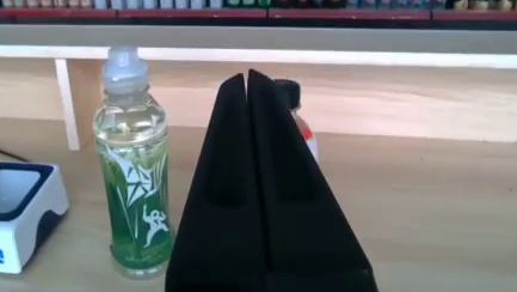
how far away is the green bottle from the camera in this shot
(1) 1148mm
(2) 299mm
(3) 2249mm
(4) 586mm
2

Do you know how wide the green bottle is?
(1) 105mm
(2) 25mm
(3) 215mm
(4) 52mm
4

